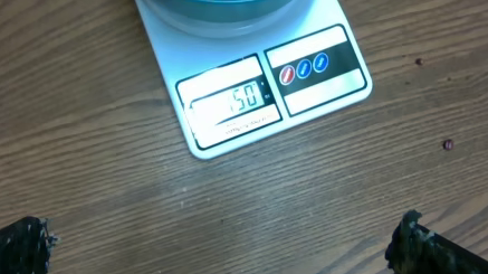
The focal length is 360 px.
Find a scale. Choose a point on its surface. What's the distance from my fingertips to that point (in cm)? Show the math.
Where the fingertips would meet: at (221, 239), depth ≈ 9.5 cm
Scale: at (261, 74), depth ≈ 28.0 cm
Forward = object depth - fingertip depth = 28.0 - 9.5 = 18.5 cm
Right of the fingertips ≈ 2.9 cm
Down from the fingertips ≈ -6.1 cm
Total distance = √(forward² + right² + down²) = √(18.5² + 2.9² + (-6.1)²) = 19.7 cm
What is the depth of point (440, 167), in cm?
28.5
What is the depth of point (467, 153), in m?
0.288
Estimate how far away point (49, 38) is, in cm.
30.6
